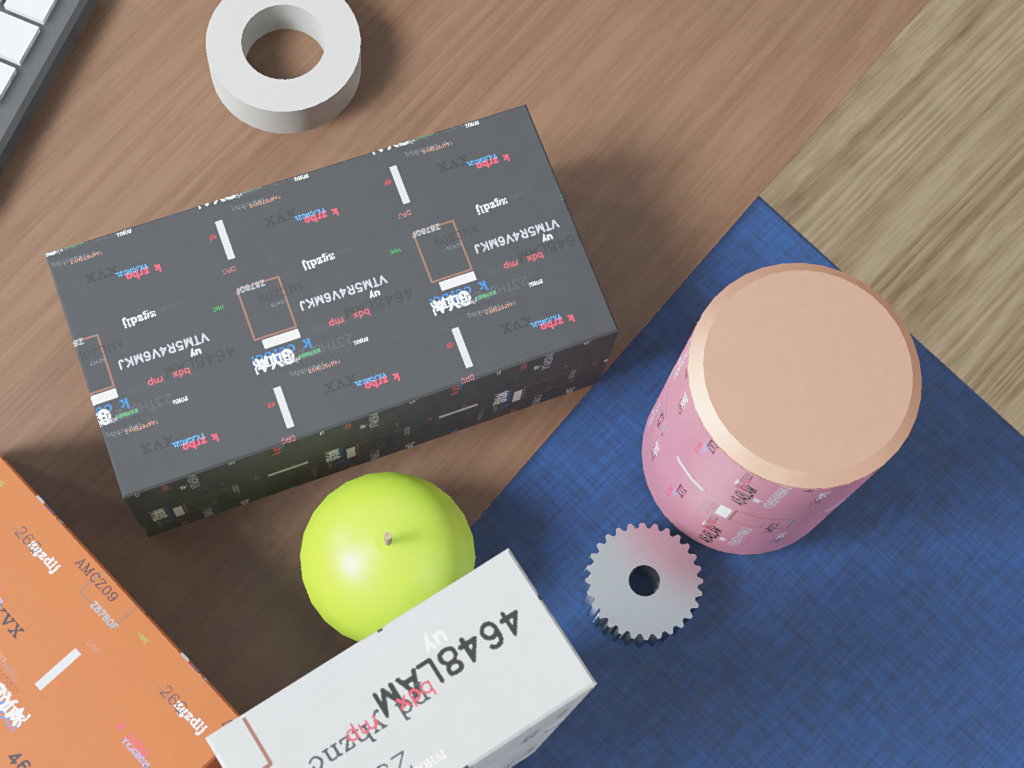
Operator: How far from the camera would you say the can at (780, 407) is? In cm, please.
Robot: 52.5cm
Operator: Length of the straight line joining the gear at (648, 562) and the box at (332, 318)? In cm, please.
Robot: 14.1cm
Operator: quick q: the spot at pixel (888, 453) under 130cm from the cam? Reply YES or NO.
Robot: YES
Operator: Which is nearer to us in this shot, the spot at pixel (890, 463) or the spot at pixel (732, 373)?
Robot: the spot at pixel (732, 373)
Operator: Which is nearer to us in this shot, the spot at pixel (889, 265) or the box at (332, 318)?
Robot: the box at (332, 318)
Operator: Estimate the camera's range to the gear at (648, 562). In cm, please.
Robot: 60.2cm
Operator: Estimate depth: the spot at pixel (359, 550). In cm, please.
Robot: 55.8cm
